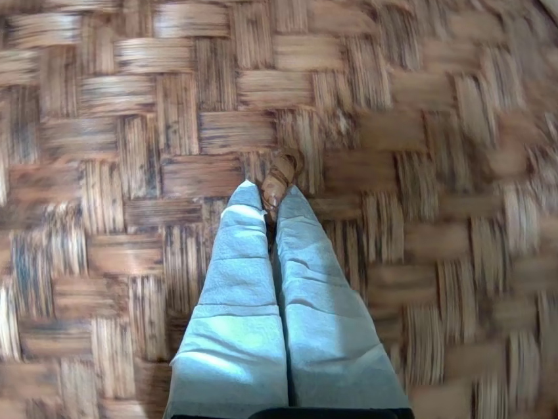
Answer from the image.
depth of point [520, 30] ... 173mm
camera-to-point [428, 263] distance ... 163mm
point [526, 164] depth ... 170mm
estimated depth of point [390, 225] ... 160mm
